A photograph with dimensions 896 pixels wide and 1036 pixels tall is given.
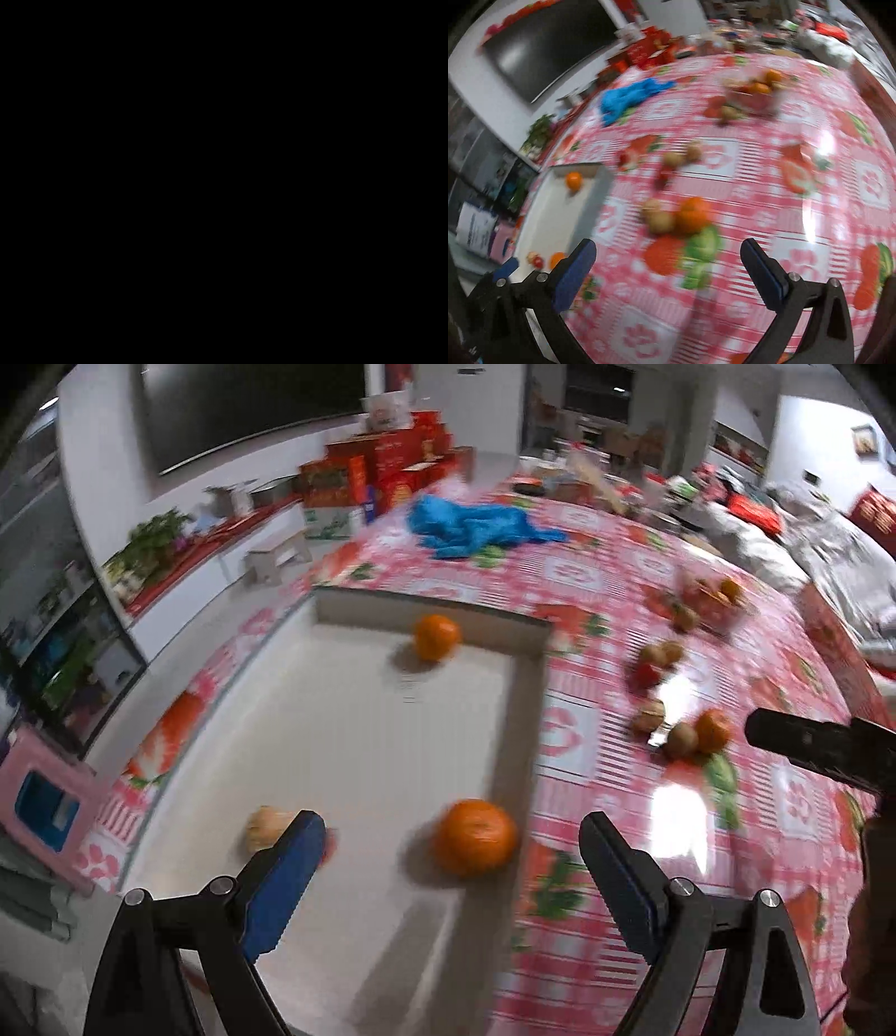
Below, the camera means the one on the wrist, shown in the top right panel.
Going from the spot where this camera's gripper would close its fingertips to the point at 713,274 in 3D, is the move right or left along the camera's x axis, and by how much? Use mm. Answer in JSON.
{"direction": "right", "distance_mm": 44}

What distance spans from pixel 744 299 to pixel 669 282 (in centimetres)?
7.9

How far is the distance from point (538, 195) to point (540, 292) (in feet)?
1.188

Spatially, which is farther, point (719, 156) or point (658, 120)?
point (658, 120)

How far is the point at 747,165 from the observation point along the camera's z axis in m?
0.196

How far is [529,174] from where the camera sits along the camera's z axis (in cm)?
119.7

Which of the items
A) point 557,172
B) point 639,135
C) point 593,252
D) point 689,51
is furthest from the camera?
point 689,51

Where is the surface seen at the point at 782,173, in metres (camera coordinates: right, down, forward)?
(0.137, -0.022, 0.171)

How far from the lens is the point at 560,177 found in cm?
35.1

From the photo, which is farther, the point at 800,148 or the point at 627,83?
the point at 627,83

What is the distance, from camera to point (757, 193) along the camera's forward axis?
174 millimetres

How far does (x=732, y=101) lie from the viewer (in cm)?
23.7

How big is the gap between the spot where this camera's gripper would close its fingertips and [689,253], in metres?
0.055

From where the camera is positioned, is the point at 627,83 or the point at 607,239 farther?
the point at 627,83

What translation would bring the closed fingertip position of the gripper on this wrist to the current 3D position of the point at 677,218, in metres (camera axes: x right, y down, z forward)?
(0.009, -0.009, 0.042)

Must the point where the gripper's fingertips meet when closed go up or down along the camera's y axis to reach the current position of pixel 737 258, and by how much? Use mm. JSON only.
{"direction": "down", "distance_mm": 29}

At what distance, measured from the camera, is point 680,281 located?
6.22 inches

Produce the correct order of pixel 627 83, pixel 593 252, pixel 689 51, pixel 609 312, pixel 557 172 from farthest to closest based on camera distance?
pixel 689 51, pixel 627 83, pixel 557 172, pixel 609 312, pixel 593 252

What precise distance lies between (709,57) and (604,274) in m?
0.611

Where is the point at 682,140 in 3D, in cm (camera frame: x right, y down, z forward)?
(2.3, -7.9, 26.1)

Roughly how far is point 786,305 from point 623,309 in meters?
0.177

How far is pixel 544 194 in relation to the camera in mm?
330

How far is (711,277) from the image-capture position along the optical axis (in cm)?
14.9

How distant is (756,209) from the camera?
165 mm

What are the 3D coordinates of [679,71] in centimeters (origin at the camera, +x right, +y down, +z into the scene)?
(3.6, -36.5, 43.1)

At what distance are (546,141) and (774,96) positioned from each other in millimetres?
1878

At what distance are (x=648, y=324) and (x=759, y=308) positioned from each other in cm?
11.3
